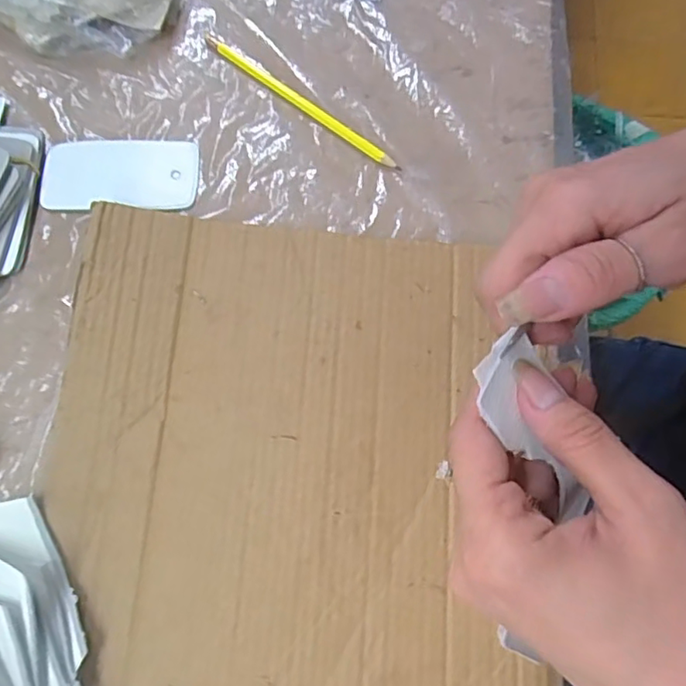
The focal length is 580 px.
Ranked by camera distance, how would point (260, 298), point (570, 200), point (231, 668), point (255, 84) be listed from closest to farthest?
1. point (570, 200)
2. point (231, 668)
3. point (260, 298)
4. point (255, 84)

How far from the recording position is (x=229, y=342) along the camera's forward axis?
0.353 metres

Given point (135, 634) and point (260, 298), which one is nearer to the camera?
point (135, 634)

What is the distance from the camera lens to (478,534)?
0.171m

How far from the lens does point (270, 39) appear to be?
1.373 feet

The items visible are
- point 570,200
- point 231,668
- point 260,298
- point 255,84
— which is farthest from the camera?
point 255,84

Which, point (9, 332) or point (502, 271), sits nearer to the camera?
point (502, 271)

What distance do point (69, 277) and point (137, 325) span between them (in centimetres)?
5.9

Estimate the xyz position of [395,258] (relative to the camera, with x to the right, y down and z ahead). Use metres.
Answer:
(0.033, -0.054, 0.365)

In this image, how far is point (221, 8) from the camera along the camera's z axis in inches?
16.79

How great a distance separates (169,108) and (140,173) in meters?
0.056

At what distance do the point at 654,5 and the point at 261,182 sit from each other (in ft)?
4.726

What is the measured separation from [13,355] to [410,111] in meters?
0.306

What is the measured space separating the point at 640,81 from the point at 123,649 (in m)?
1.469

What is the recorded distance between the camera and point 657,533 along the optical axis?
0.547 feet

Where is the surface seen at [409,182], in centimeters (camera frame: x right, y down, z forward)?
(4.4, -10.7, 38.3)

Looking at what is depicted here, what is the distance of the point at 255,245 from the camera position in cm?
37.1

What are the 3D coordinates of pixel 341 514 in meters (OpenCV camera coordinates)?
(-0.001, 0.097, 0.327)

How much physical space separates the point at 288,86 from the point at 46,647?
14.62 inches

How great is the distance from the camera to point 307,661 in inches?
12.11

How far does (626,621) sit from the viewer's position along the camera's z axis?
159 millimetres

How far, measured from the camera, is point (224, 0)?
43.0cm

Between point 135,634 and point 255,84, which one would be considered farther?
point 255,84
